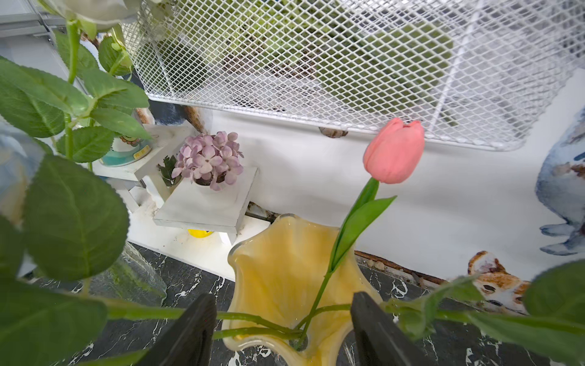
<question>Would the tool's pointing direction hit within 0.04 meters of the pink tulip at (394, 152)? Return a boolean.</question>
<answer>false</answer>
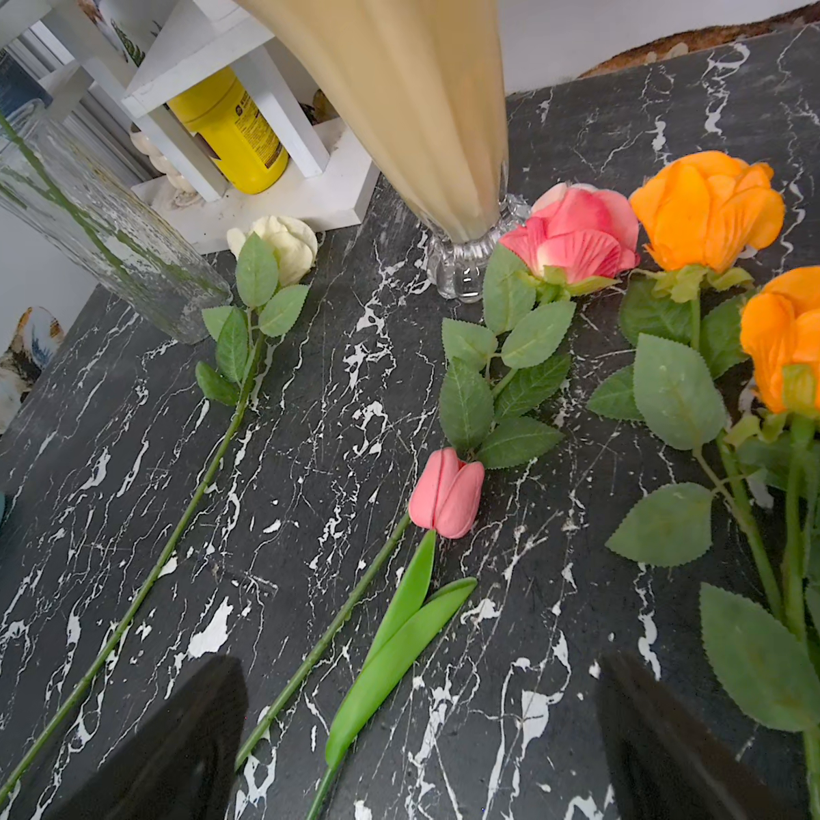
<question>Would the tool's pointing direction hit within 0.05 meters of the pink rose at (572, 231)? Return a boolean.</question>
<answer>false</answer>
